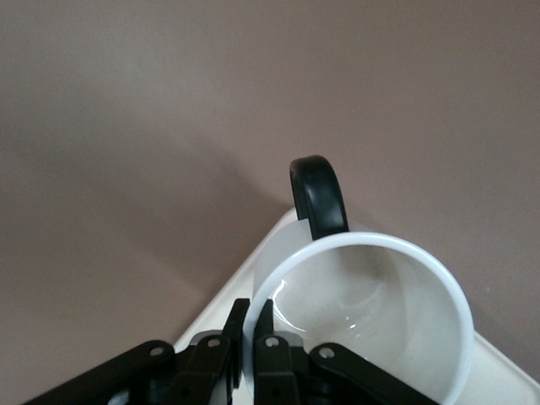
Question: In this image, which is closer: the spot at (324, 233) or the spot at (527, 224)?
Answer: the spot at (324, 233)

